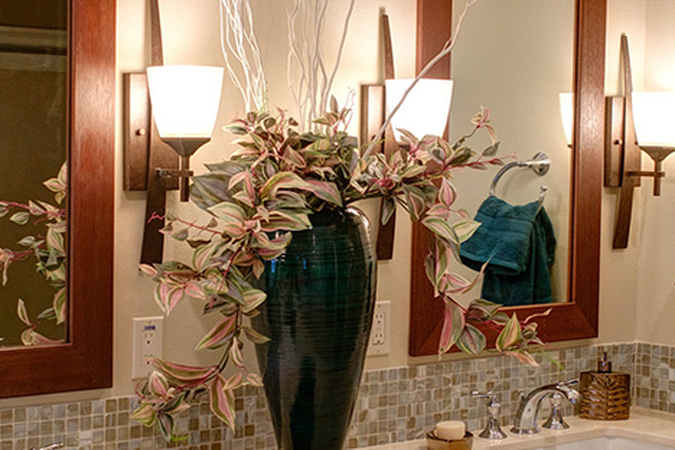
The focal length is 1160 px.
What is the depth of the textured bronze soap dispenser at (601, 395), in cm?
304.5
